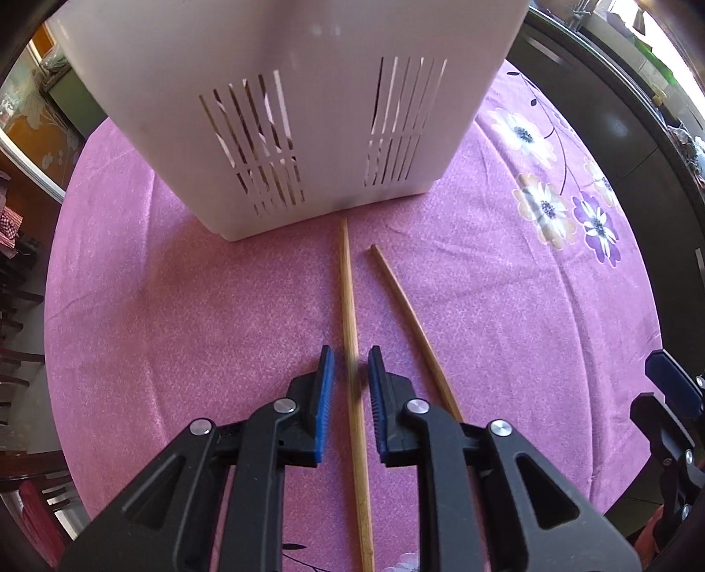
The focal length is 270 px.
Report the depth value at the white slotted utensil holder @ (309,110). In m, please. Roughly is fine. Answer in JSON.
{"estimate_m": 0.07}
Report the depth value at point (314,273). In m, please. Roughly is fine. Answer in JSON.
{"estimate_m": 0.14}
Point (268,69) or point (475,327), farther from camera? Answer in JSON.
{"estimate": "point (475,327)"}
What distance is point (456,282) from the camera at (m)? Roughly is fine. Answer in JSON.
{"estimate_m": 0.14}
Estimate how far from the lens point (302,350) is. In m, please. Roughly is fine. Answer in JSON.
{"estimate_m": 0.13}
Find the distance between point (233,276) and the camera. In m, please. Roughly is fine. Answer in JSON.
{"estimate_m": 0.14}
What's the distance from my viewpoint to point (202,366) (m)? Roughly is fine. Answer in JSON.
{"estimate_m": 0.13}
